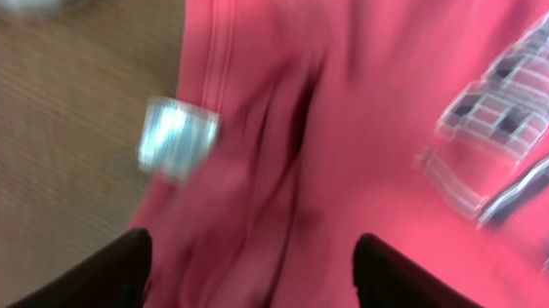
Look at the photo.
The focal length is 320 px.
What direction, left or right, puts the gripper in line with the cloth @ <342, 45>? right
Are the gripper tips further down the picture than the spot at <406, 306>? no
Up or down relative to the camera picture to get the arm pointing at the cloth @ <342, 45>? up
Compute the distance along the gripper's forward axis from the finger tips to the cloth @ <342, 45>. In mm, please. roughly 84mm
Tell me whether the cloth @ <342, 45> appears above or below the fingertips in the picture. above
